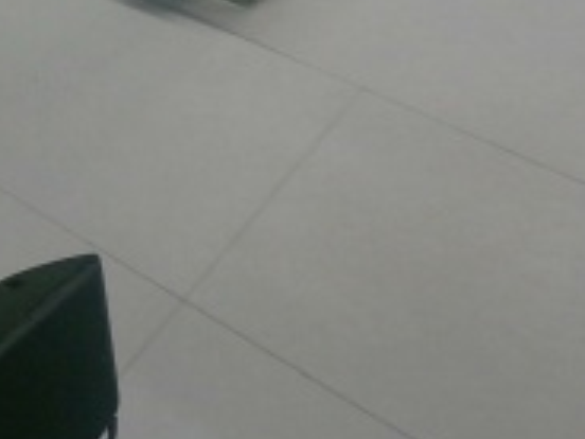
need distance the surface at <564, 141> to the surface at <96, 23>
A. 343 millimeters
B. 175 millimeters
B
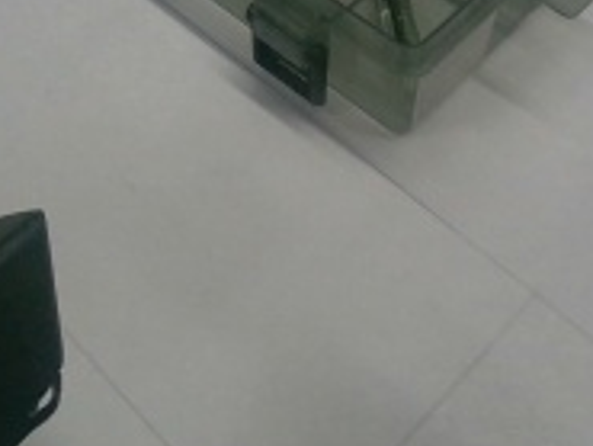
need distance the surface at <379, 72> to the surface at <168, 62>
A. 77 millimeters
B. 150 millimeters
A
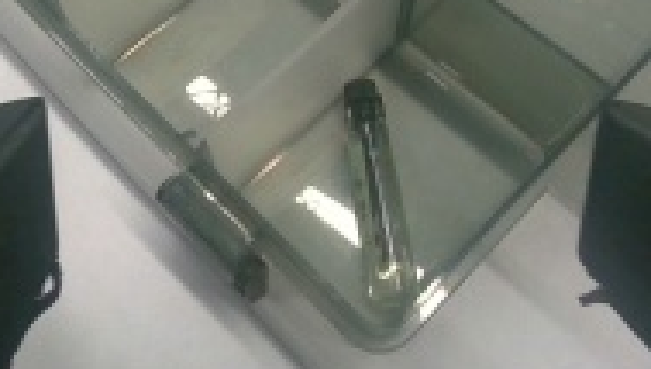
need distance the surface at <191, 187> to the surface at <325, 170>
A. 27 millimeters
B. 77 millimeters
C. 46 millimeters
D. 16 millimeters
C
